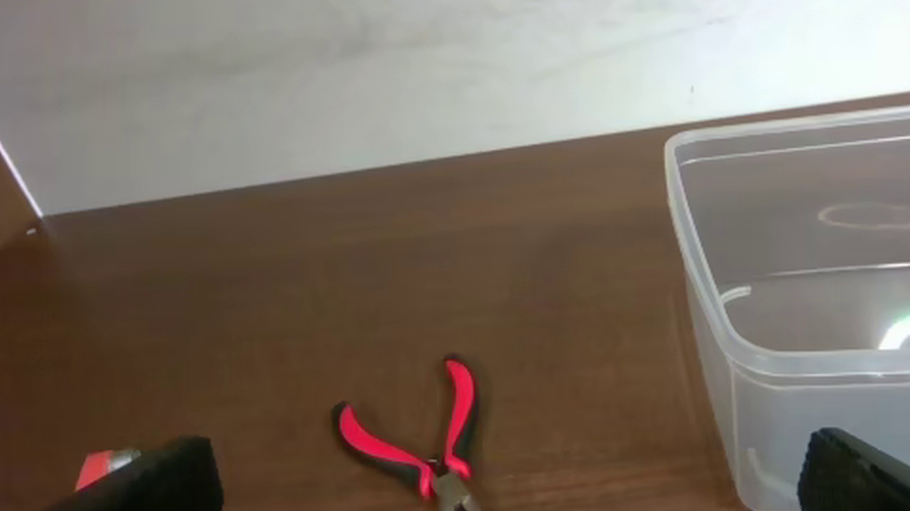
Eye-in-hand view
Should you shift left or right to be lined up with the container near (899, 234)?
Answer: right
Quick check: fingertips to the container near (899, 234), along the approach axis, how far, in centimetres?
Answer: 25.9 cm
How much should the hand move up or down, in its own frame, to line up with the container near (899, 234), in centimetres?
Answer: down 8.1 cm
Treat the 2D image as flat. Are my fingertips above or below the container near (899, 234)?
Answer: below
